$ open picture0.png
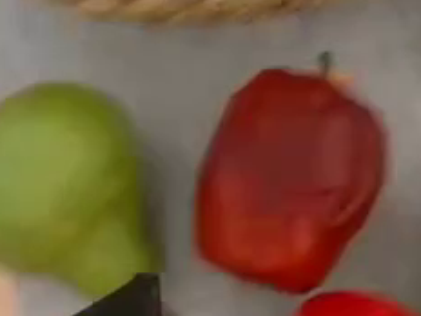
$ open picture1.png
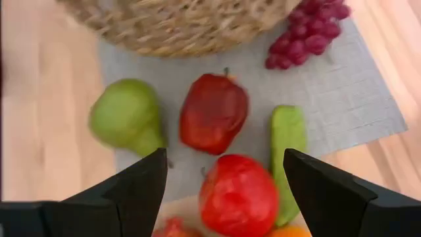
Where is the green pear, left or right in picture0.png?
left
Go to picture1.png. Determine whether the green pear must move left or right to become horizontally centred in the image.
right
